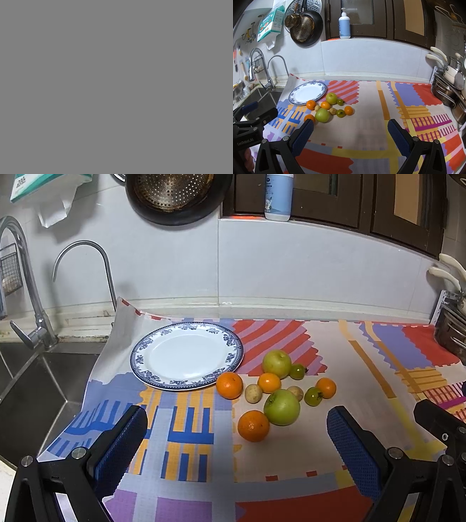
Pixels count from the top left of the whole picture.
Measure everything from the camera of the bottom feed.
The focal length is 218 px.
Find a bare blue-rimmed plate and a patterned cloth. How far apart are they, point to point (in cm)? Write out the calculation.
Bare blue-rimmed plate: at (187, 355), depth ≈ 41.4 cm
Patterned cloth: at (183, 504), depth ≈ 18.7 cm
Offset across the image ≈ 16.1 cm
Depth offset = 41.4 − 18.7 = 22.7 cm
Distance = √(offset across the image² + depth offset²) = √(16.1² + 22.7²) = 27.8 cm
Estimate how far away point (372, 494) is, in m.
0.054
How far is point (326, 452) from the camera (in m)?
0.247
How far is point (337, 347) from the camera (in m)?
0.454
